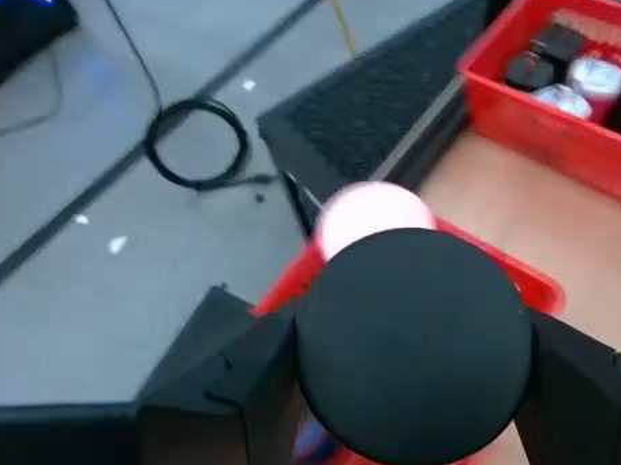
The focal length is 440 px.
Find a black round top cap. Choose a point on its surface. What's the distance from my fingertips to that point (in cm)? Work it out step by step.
Where the fingertips would meet: pixel (399, 312), depth ≈ 11.0 cm
Black round top cap: pixel (414, 323), depth ≈ 8.4 cm
Forward = object depth − fingertip depth = 8.4 − 11.0 = -2.6 cm
Right of the fingertips ≈ 0.0 cm
Down from the fingertips ≈ -0.2 cm
Straight-line distance = √(forward² + right² + down²) = √((-2.6)² + 0.0² + (-0.2)²) = 2.6 cm
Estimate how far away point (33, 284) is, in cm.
129.3
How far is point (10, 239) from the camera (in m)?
1.377
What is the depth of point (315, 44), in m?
1.706
